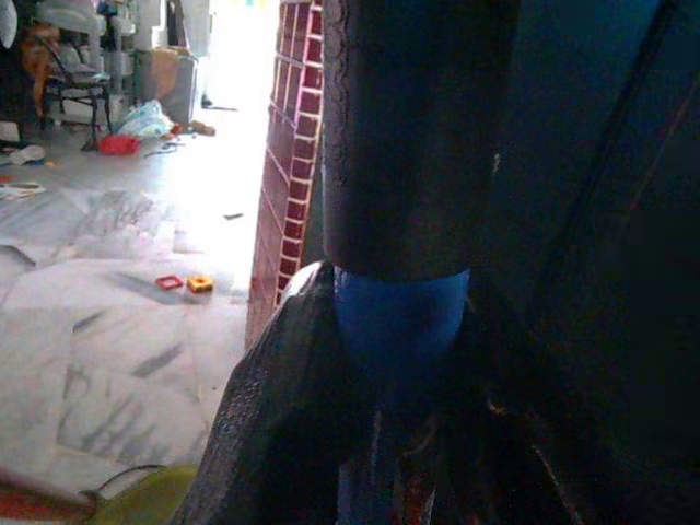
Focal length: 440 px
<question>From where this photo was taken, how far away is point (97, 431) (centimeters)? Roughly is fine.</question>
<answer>98</answer>
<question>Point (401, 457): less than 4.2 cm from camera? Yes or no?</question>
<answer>No</answer>
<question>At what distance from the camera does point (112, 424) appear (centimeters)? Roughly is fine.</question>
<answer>100</answer>
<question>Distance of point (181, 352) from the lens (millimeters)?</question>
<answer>1226</answer>
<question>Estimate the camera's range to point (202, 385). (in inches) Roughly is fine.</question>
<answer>45</answer>
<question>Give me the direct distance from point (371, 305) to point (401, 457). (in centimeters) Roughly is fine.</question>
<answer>3</answer>
